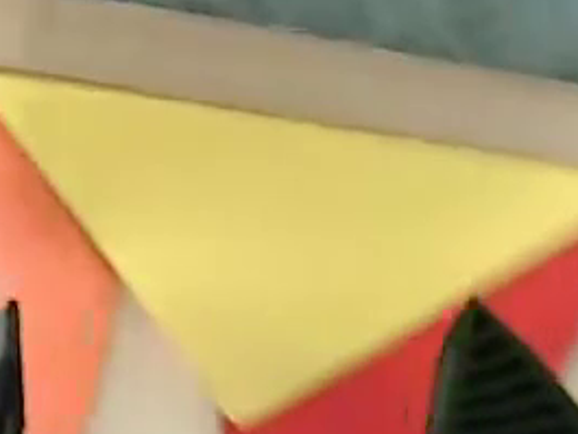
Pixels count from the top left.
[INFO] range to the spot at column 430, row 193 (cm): 14.0
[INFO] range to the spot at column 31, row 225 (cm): 13.1
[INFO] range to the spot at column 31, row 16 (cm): 11.9
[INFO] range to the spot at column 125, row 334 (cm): 14.3
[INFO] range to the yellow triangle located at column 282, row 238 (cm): 13.8
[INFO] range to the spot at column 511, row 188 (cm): 14.2
